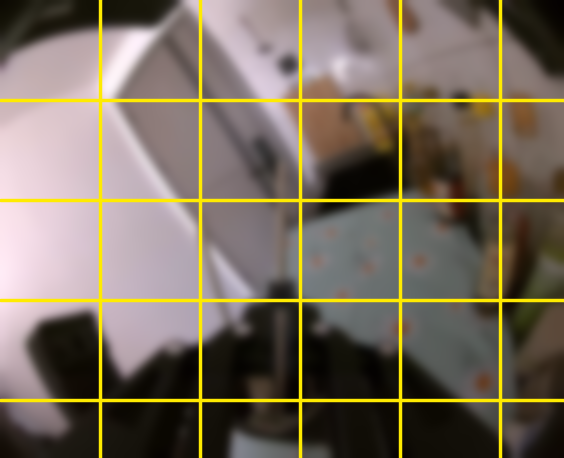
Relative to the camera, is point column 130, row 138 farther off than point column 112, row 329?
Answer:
yes
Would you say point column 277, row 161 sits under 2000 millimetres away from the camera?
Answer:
yes
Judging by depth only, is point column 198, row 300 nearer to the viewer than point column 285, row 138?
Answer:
no
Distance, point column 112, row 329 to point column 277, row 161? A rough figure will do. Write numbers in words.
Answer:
one thousand three hundred seventy-four millimetres
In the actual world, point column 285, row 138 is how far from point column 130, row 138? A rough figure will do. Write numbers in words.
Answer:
one thousand one hundred ninety-seven millimetres
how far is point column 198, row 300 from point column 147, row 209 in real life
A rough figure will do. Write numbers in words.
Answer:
seven hundred sixty-seven millimetres
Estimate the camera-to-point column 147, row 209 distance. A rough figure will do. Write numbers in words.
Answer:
one thousand three hundred three millimetres
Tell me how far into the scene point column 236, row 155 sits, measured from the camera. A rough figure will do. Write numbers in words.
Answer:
one thousand one hundred sixty-one millimetres
